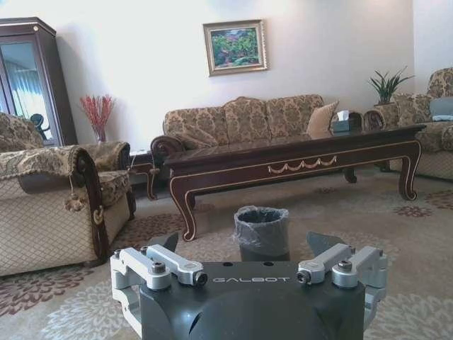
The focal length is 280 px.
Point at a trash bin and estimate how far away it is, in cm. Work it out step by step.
Position in the image: (262, 226)
Opposite edges: (235, 234), (287, 233)
Apparent size = √((287 - 235)² + (234 - 233)²) = 52 px
Physical size ≈ 21.3 cm
Depth = focal length · physical size / apparent size = 280 · 21.3 / 52 = 114.7 cm
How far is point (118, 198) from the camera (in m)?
1.838
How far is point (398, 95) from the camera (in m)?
2.656
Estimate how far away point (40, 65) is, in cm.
299.5
